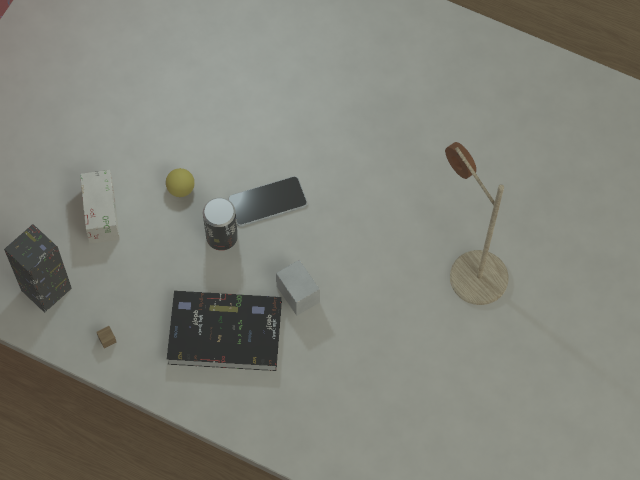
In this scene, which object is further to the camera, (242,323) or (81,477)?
(81,477)

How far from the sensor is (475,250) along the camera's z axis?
327.9 cm

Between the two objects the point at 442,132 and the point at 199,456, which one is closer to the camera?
the point at 442,132

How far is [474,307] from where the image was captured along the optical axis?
3239 mm

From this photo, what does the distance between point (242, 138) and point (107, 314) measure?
487mm

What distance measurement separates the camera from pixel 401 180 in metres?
3.360

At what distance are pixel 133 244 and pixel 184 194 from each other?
0.486 feet

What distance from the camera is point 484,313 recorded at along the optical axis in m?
3.233

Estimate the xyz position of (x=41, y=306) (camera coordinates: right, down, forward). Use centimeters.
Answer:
(-56.1, 13.4, 320.0)

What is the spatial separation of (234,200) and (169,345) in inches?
13.99

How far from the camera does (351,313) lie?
323.1 centimetres

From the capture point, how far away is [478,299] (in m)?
3.231

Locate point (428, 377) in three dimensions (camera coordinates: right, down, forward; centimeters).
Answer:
(21.7, 27.5, 317.4)

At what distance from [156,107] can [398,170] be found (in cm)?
54.1

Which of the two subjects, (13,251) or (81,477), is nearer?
(13,251)

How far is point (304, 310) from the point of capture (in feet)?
10.588

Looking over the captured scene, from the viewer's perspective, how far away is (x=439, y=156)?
11.107 feet
